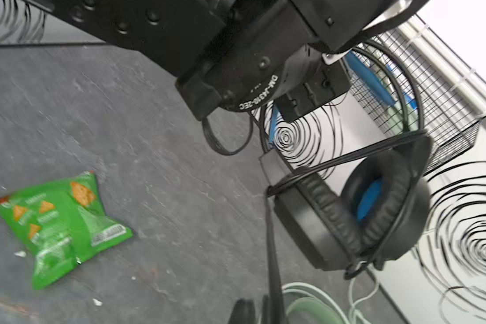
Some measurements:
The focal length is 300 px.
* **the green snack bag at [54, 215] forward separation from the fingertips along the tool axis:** 25.3 cm
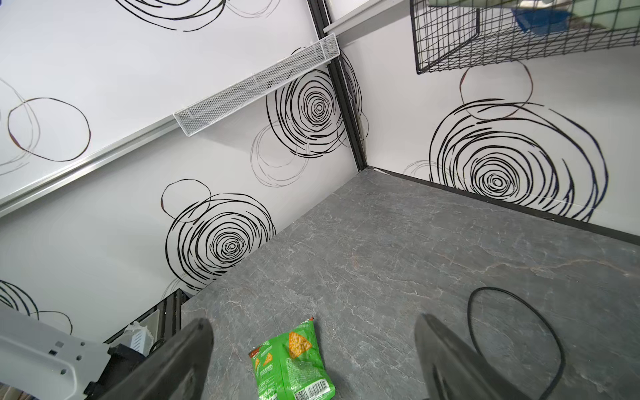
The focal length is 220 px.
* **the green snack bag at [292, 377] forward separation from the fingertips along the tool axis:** 11.7 cm
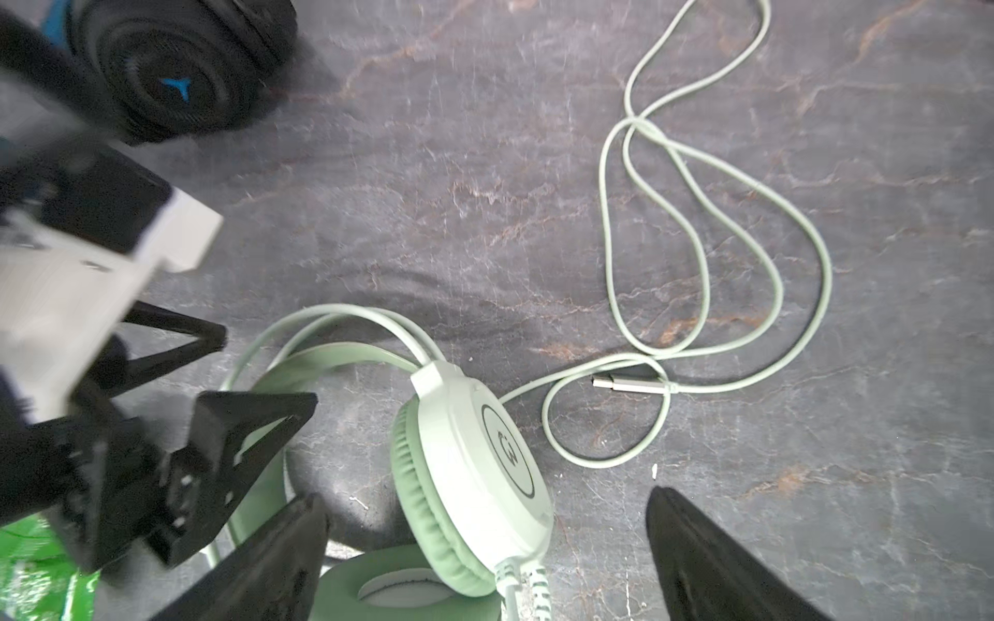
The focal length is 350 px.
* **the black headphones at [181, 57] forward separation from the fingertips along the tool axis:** 22.5 cm
